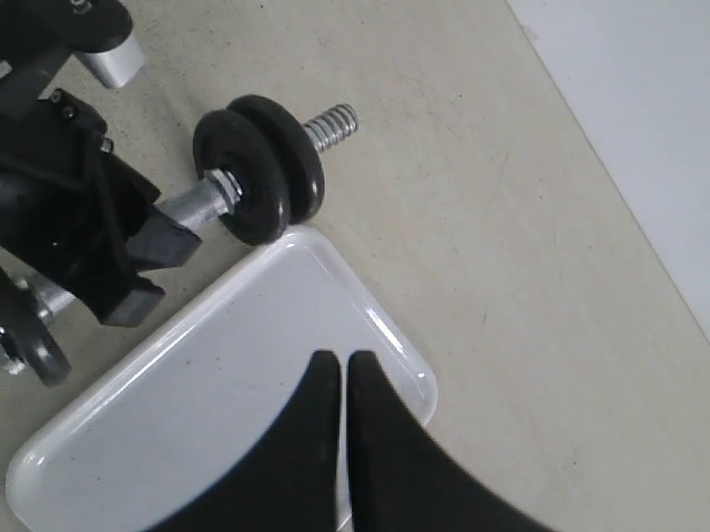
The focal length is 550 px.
Straight-line distance, the surface at x=250, y=37 to the tray at x=222, y=376: 10.1 in.
Seen from the camera, the tray at x=222, y=376 lies at a depth of 15.3 in.
The actual distance between the surface at x=413, y=83 and the surface at x=46, y=415 is close to 14.7 in.
The surface at x=46, y=415 is at a depth of 13.5 in.
Looking through the camera, the surface at x=413, y=83 is about 19.0 in away.
Depth-wise, of the surface at x=285, y=100 and the surface at x=444, y=34, the nearer is the surface at x=285, y=100.
